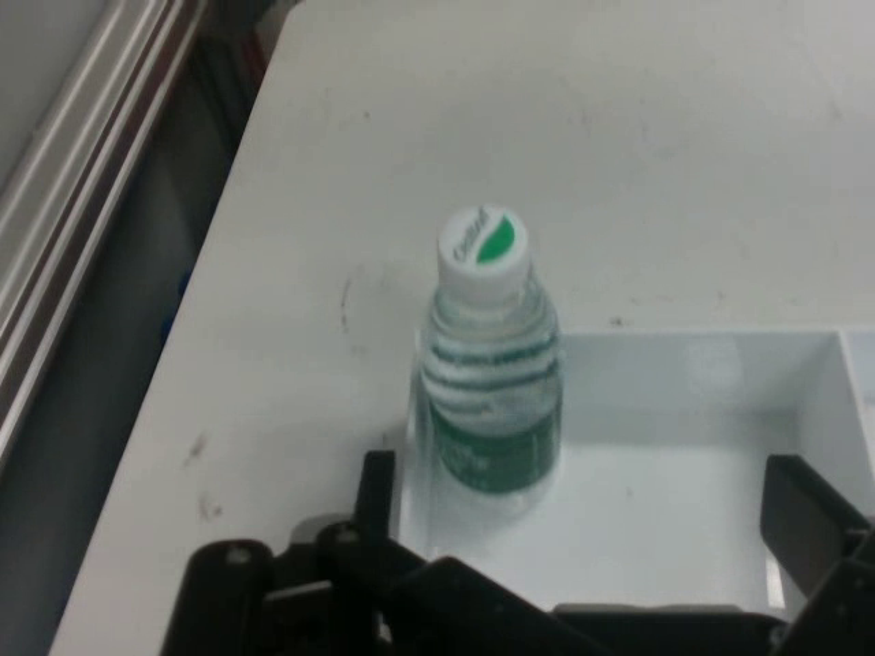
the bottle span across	0.055 m
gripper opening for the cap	0.031 m
